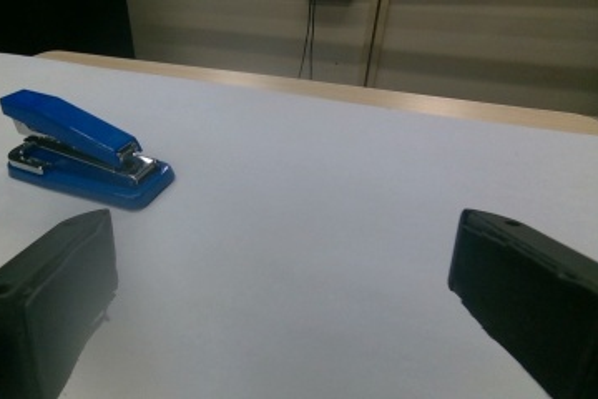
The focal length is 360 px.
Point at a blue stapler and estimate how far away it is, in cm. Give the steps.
Location: (78, 157)
Opposite edges: (70, 193), (93, 117)
Size in the image = √((93 - 70)² + (193 - 117)²) = 79 px
True size ≈ 5.7 cm
Distance from the camera = focal length × true size / size in the image = 360 × 5.7 / 79 = 26.0 cm
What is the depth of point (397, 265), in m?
0.200
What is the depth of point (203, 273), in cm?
20.1
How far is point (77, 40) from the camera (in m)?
1.073
